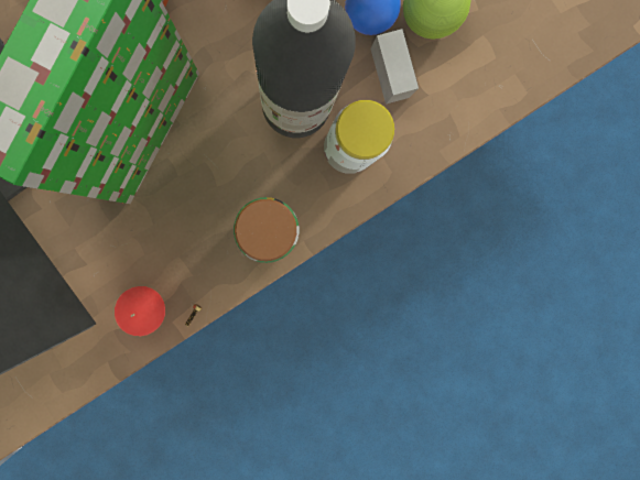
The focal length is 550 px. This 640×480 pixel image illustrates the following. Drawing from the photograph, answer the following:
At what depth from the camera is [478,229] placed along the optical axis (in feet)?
4.656

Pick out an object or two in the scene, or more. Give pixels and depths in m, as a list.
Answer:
- bottle (302, 58): 0.427 m
- jar (266, 230): 0.558 m
- block (393, 66): 0.653 m

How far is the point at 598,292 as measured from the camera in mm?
1444

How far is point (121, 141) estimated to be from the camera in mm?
539

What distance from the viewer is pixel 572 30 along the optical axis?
716 mm

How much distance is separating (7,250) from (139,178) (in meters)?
0.191

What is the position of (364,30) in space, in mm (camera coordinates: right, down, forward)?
(53, -254, 659)

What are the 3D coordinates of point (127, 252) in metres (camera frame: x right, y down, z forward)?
(-0.245, 0.016, 0.681)

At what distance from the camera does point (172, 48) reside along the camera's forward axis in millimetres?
545

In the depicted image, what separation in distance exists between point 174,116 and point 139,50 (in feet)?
0.672

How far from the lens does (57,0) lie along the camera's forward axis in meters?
0.376

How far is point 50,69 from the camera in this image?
14.83 inches

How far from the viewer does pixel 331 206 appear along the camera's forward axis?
2.291ft
